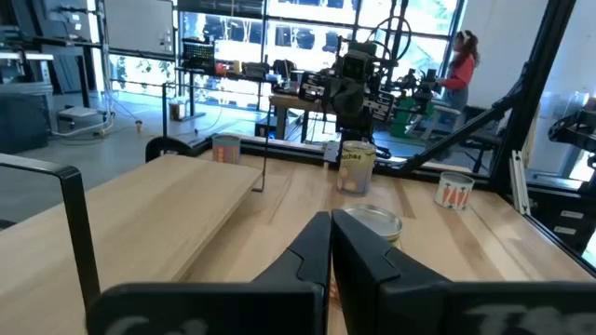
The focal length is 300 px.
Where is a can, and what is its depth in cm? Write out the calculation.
Position in the image: (358, 152)
Endpoints: (351, 193), (361, 142)
Apparent size = sqrt((361 - 351)**2 + (193 - 142)**2) = 52 px
True size ~ 10.3 cm
Depth = focal length * true size / apparent size = 300 * 10.3 / 52 = 59.4 cm
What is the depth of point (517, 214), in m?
0.605
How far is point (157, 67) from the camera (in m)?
3.810
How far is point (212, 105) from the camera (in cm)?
390.3
